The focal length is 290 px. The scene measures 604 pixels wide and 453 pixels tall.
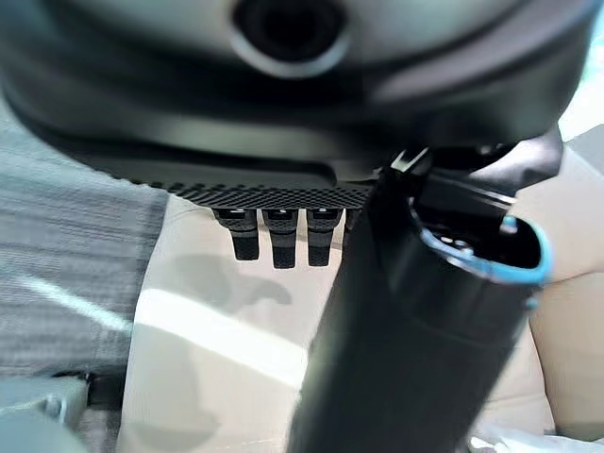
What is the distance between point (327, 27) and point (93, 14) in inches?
1.19

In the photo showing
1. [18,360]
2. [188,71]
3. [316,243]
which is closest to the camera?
[188,71]

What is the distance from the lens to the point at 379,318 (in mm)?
61

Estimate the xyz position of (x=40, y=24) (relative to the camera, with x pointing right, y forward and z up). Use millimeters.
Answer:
(-37, 37, 28)

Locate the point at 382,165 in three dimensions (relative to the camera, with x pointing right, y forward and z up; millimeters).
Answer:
(14, 60, 15)

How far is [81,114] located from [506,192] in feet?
0.261

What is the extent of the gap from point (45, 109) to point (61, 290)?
0.677 meters

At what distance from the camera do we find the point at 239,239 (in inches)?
6.19

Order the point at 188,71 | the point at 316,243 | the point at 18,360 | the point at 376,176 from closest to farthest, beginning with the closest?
the point at 188,71 → the point at 376,176 → the point at 316,243 → the point at 18,360

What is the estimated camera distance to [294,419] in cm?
8.9

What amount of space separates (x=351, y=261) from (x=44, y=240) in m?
0.723

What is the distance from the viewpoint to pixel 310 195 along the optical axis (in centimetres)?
8.5

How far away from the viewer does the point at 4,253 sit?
0.522 m

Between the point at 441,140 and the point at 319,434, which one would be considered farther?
the point at 319,434

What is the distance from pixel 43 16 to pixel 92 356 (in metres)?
0.683

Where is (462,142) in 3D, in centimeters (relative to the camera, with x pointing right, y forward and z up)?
(2.8, 5.5, 1.8)

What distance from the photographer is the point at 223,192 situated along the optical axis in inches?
3.09

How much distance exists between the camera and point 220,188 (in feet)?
0.237

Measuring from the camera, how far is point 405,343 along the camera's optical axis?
60 mm

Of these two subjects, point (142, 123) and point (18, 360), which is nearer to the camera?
point (142, 123)

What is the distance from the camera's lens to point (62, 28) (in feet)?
0.123

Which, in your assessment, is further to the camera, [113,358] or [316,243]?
[113,358]
